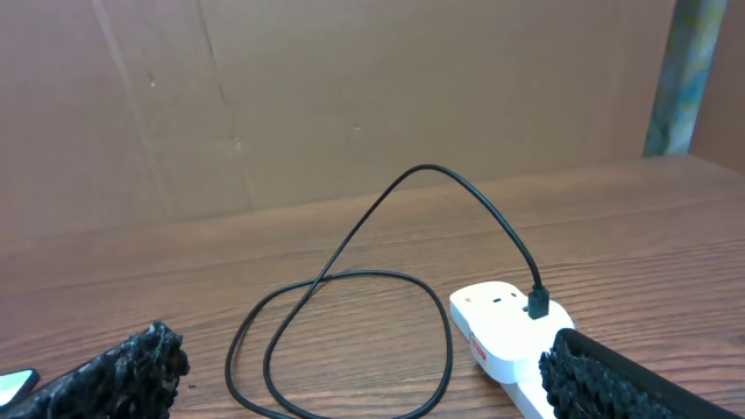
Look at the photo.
Q1. left/right + up/down from the tool axis to the phone at (19, 382)
Use cm.
A1. Left: 31.8 centimeters and down: 21.4 centimeters

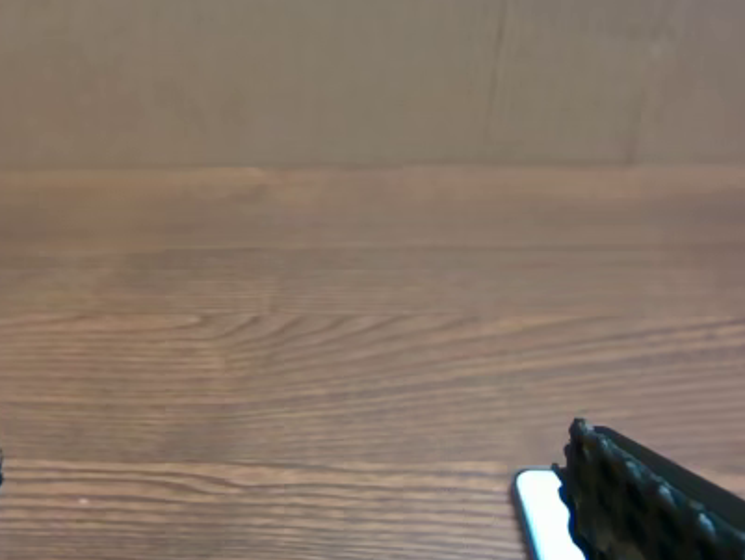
Q2. left/right + up/down from the tool axis to the phone
Use cm.
A2. Right: 11.5 centimeters and down: 15.9 centimeters

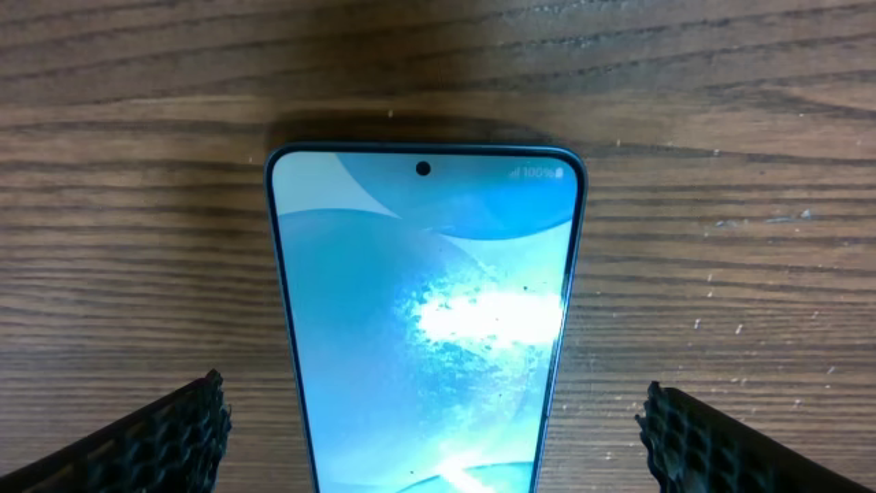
Q3. left/right + up/down from the tool axis to the phone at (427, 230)
Use cm.
A3. Left: 0.2 centimeters and up: 2.9 centimeters

